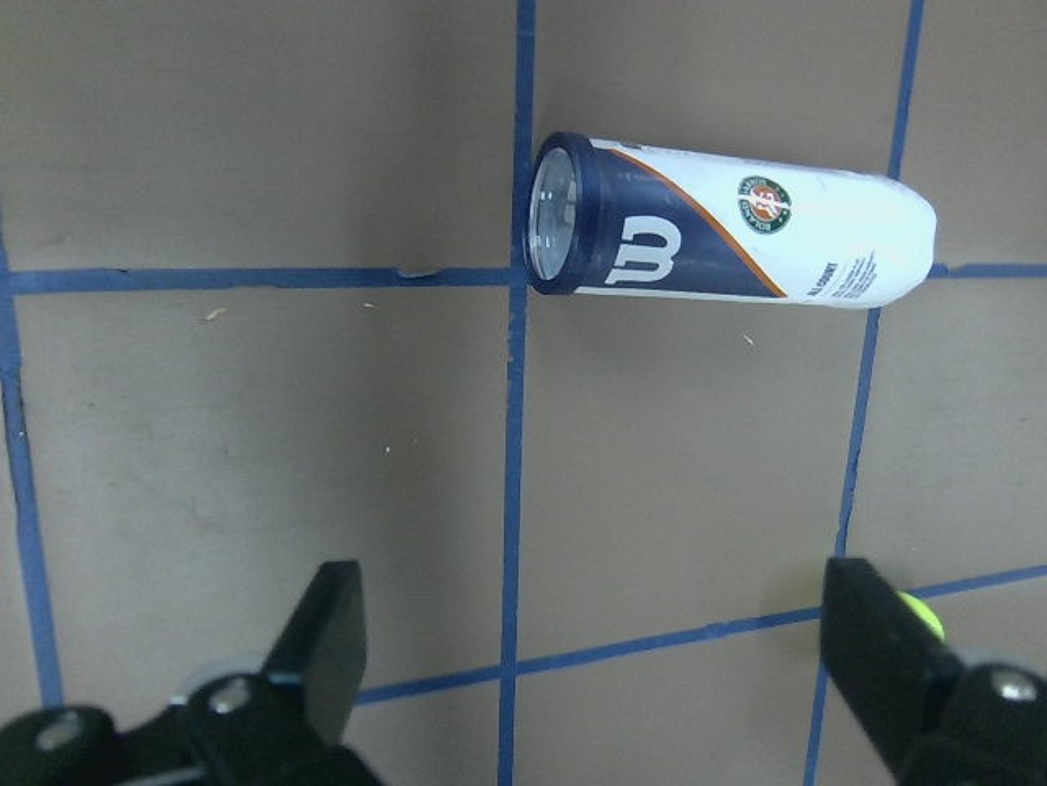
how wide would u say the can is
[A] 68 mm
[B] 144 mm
A
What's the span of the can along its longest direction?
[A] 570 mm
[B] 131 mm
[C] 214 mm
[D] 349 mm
C
